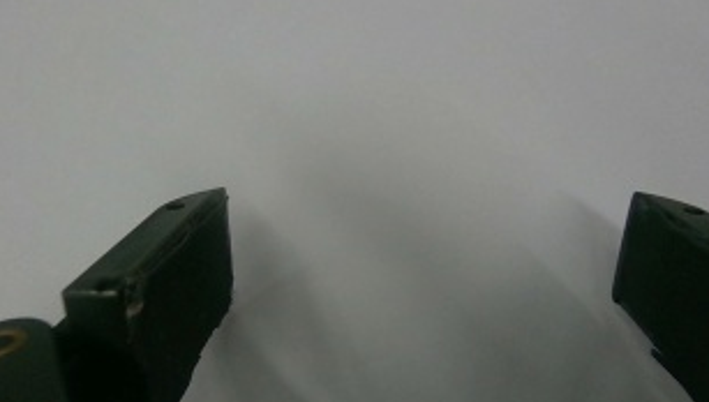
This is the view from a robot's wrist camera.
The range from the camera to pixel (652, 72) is 15.6 cm.
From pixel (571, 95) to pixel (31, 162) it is 15.9 cm.
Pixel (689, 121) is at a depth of 14.8 cm.
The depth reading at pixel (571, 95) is 15.2 cm.
